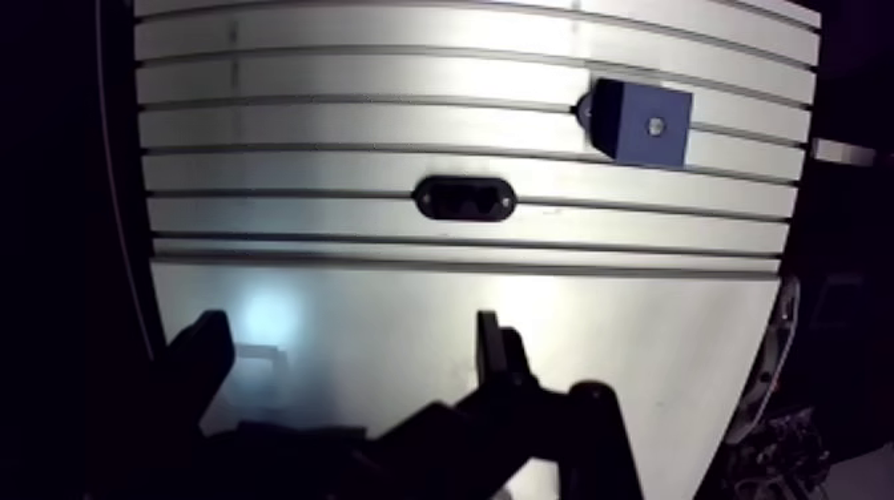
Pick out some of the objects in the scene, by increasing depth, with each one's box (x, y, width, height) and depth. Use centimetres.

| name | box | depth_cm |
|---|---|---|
| blue block | [588, 78, 104, 90] | 43.2 |
| black oval plastic part | [412, 176, 106, 46] | 51.3 |

